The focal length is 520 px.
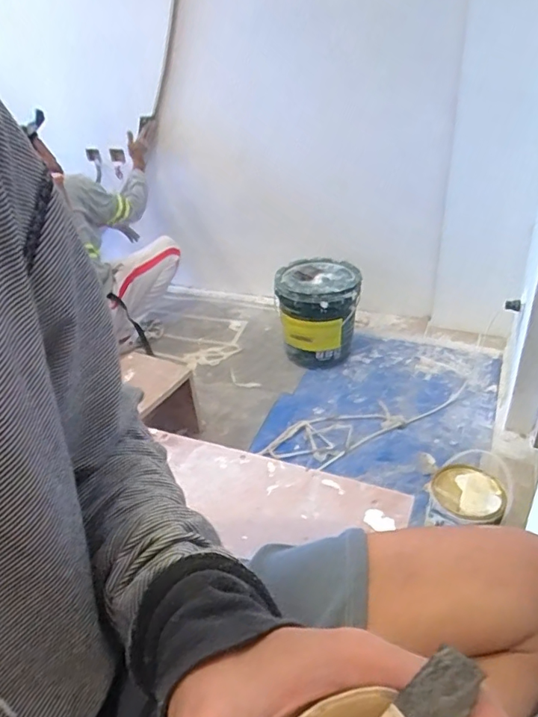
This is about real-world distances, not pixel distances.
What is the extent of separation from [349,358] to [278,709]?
1686 millimetres

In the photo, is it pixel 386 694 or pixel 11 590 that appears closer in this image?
pixel 386 694

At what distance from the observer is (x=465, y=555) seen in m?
0.425

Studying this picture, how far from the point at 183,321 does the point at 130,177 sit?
577mm

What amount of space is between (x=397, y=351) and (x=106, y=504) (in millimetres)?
1686

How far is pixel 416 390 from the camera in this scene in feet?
5.620

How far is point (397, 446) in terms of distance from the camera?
1528mm

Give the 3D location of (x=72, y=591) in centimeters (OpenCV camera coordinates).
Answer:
(-10.3, 12.2, 27.3)

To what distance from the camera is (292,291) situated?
167.8 cm

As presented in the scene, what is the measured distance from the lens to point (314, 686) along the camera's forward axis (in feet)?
0.633

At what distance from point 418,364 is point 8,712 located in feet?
5.657

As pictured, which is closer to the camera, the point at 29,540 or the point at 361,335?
the point at 29,540

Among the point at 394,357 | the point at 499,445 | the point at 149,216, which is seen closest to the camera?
the point at 499,445

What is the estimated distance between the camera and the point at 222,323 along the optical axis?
6.872 ft

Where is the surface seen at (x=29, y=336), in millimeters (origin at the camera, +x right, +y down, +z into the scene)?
(-119, -11, 260)

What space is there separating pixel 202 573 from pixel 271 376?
154.0 centimetres

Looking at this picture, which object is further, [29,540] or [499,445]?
[499,445]

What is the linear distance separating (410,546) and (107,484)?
0.261 metres

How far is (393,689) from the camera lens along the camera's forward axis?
0.187 metres

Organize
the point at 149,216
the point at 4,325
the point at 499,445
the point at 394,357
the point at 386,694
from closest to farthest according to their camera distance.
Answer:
the point at 386,694 → the point at 4,325 → the point at 499,445 → the point at 394,357 → the point at 149,216

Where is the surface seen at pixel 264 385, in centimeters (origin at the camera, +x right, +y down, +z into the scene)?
(-1.4, 9.0, 177.2)

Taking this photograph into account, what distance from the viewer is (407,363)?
186.7 centimetres

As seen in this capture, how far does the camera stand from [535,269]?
4.736 ft
